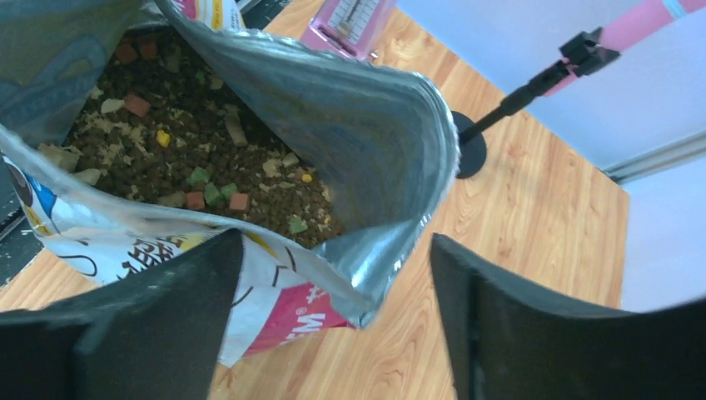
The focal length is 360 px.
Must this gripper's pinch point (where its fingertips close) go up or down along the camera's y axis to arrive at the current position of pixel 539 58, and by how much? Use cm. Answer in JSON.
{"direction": "up", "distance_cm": 26.5}

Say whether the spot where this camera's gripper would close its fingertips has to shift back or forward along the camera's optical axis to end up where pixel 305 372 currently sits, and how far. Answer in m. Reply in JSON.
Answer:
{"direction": "forward", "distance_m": 0.219}

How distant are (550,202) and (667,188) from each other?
0.779 ft

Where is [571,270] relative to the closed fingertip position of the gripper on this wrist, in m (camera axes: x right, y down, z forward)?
(0.362, 0.098, 0.419)

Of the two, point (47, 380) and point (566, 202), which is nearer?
point (47, 380)

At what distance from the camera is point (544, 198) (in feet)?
1.96

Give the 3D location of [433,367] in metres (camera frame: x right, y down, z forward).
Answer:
(0.100, 0.202, 0.424)

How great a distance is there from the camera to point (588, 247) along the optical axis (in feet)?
1.97

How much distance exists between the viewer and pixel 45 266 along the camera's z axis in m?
0.31

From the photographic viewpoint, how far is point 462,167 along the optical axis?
0.53 metres

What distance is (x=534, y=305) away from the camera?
0.07 meters

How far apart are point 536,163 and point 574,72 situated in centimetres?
27.7

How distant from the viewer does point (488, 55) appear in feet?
2.19

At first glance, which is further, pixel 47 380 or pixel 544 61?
pixel 544 61

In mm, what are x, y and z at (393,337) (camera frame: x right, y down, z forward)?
(52, 163, 418)

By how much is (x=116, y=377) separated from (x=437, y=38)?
733 mm

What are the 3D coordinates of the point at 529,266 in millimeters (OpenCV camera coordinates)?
(271, 103, 535)

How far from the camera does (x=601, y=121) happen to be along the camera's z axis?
670 mm

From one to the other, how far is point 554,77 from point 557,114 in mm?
358

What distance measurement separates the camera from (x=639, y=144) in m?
0.67

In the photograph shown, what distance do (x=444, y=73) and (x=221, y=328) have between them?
57.6 cm

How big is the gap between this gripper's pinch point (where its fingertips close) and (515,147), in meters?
0.56

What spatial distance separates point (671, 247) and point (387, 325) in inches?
19.89

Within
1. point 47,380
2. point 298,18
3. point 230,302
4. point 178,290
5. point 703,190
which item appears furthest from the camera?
point 703,190

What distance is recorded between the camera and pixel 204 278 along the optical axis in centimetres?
11.2

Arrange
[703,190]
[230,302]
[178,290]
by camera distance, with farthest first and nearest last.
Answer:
[703,190] → [230,302] → [178,290]
